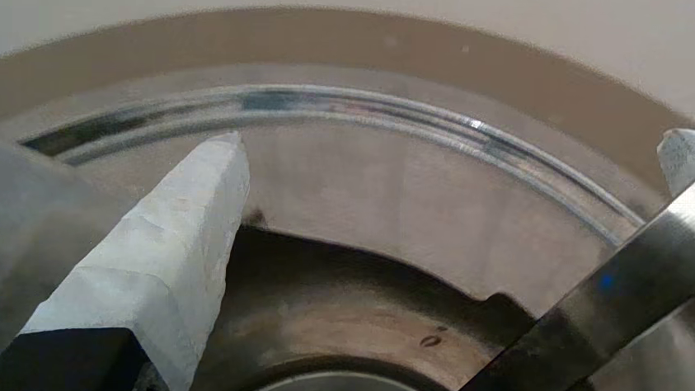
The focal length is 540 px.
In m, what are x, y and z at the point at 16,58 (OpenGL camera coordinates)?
(-0.110, 0.046, -0.191)

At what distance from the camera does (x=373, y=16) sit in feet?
0.642

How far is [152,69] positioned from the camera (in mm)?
188

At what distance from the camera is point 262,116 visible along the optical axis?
0.591 feet

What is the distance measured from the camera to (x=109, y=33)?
19.4cm

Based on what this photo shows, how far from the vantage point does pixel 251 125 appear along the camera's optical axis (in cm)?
18.0

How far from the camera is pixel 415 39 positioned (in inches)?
7.61

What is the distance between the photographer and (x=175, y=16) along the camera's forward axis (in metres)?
0.197

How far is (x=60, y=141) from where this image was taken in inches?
6.87

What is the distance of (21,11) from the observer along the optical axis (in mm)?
209

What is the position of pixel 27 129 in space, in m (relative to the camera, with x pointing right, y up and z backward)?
(-0.097, 0.020, -0.174)

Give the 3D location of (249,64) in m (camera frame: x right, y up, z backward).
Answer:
(-0.033, 0.045, -0.187)
